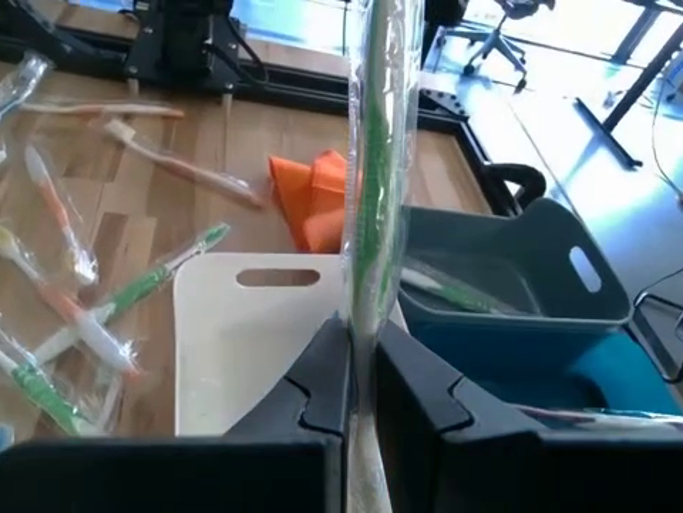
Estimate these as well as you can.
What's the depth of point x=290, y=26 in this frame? Close to 2.813 m.
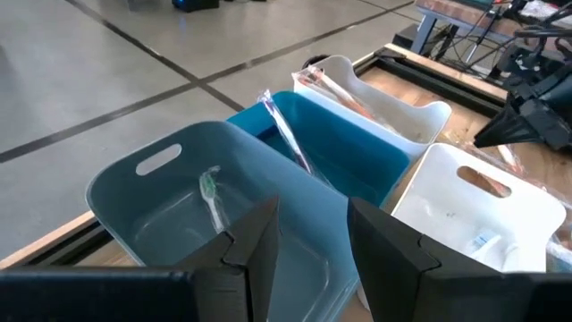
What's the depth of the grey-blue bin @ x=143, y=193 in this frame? Close to 0.264 m.
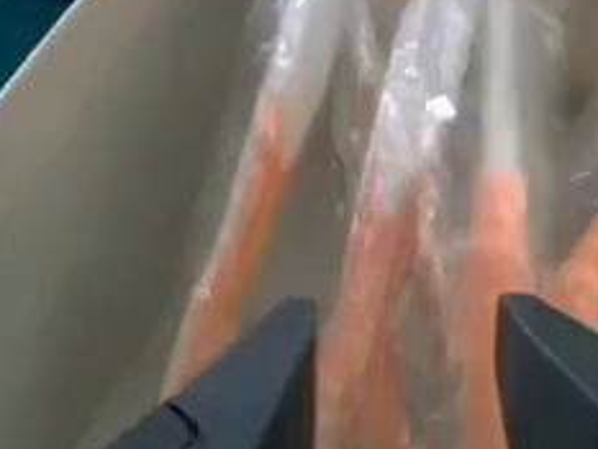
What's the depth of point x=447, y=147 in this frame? Close to 0.143 m.
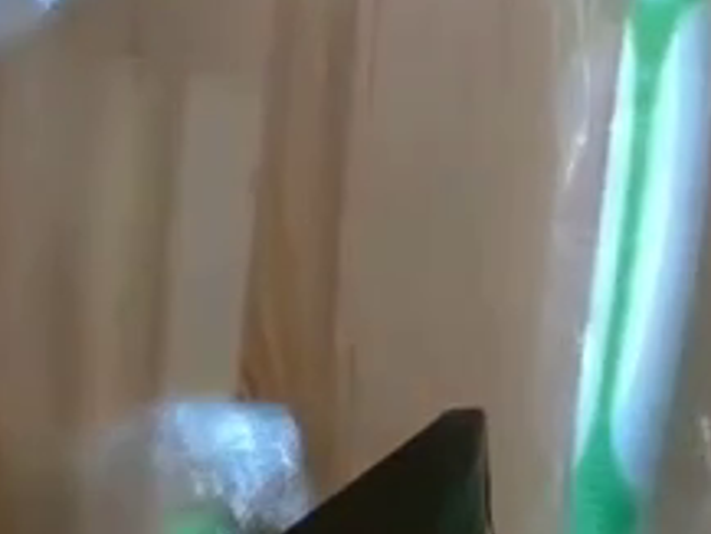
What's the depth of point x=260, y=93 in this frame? Close to 0.132 m.
